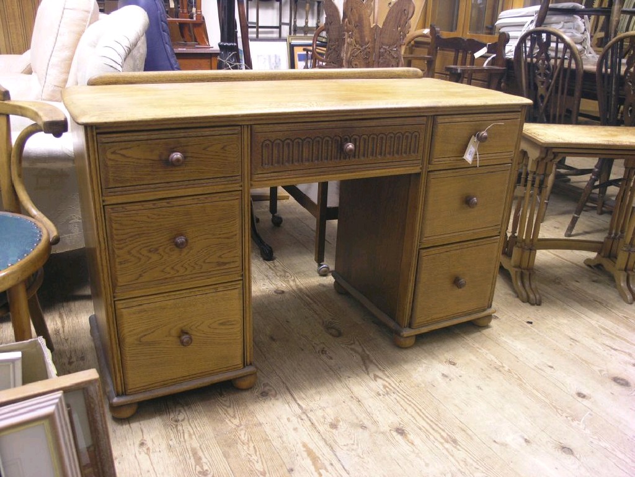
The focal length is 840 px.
nearest to cam (the turned table leg at pixel (528, 226)|the light oak desk):
light oak desk
the fluted carved drawer front at pixel (337, 146) depth (m):
2.07
length (the fluted carved drawer front at pixel (337, 146)) (m):
0.43
the turned table leg at pixel (528, 226) actual length (m):
0.50
length of the light oak desk (m):
1.07
